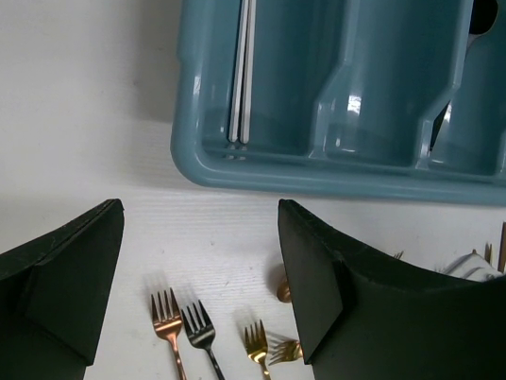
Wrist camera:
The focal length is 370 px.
1. How far must the jaws travel forward to reach the level of the gold fork located at 166,322? In centimeters, please. Tell me briefly.
Looks like 2.3 centimeters.
2. How far must the jaws travel forward to reach the level of the tray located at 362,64? In centimeters, please. Tell me briefly.
Looks like 23.5 centimeters.
3. The tray - right of the hand or not? (yes/no)
Yes.
4. Lateral offset, tool tip to the gold fork located at 166,322? In centimeters, please. Tell me briefly.
From here, 3.7 centimeters left.
